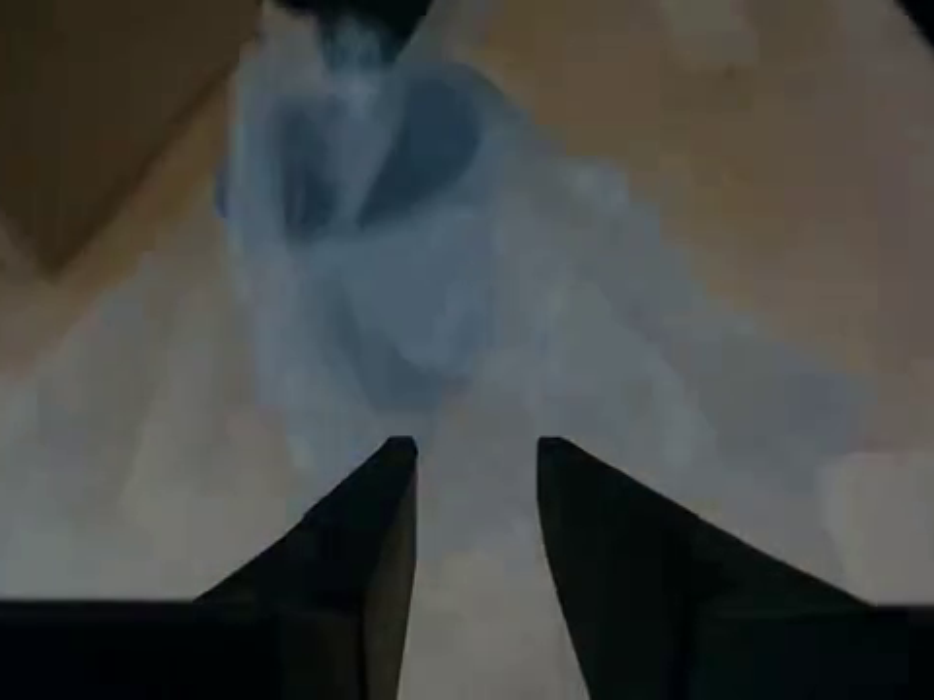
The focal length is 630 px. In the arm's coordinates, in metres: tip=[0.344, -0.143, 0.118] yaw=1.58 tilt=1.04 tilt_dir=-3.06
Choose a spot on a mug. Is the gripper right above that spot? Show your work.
Mug: pixel (370, 214)
Going straight down, the gripper lands at: (493, 646)
Error right in the picture: about -0.047 m
Error up in the picture: about 0.211 m
Picture right, in the arm's axes = (cos(yaw), sin(yaw)) = (cos(1.58), sin(1.58)) = (-0.009, 1.000)
Picture up, in the arm's axes = (-sin(yaw), cos(yaw)) = (-1.000, -0.009)
Move = error right * picture right + error up * picture up = -0.047 * (-0.009, 1.000) + 0.211 * (-1.000, -0.009) = (-0.211, -0.049) m
Goal = tip + move = (0.344, -0.143) + (-0.211, -0.049) = (0.133, -0.192) m
Length of the move = sqrt((-0.211)^2 + (-0.049)^2) = 0.217 m
Lined up (within 0.02 m)? 0.217 >= 0.02, so no
